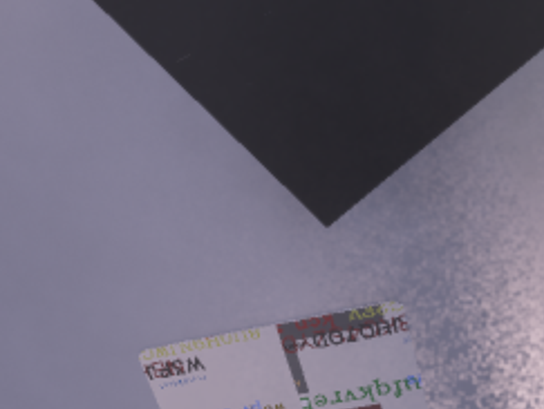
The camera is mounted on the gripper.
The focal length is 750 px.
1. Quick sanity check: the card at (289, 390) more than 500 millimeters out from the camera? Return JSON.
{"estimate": false}
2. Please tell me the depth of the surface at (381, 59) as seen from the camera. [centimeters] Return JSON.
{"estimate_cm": 19.1}
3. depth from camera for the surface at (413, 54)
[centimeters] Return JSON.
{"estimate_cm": 19.0}
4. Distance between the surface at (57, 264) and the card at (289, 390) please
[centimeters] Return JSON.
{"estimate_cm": 8.3}
